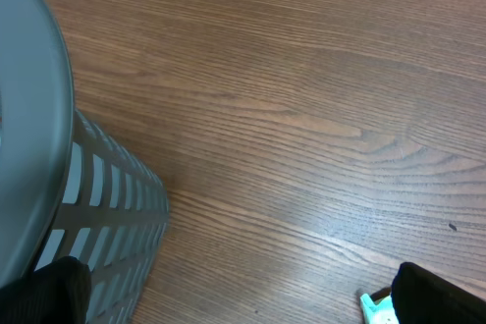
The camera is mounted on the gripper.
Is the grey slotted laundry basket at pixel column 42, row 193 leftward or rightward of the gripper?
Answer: left
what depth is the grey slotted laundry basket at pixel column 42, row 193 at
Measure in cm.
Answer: approximately 8.2 cm
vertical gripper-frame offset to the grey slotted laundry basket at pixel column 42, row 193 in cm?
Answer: up 2.9 cm
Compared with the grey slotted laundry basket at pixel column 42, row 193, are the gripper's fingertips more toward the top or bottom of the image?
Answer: bottom
